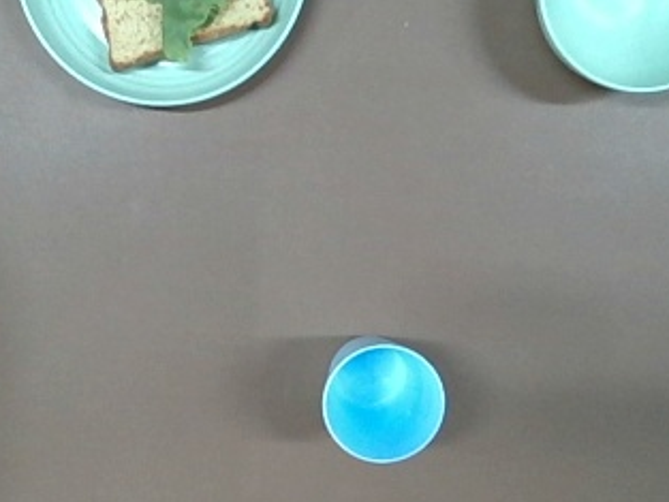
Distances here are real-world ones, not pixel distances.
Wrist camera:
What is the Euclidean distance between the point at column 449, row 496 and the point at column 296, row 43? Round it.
35 centimeters
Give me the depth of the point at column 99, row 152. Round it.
58 centimeters
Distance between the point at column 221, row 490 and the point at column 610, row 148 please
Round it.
37 centimeters
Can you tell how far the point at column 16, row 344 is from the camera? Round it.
59 centimeters
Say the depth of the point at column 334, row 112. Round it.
59 centimeters
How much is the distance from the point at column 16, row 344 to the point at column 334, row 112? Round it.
29 centimeters
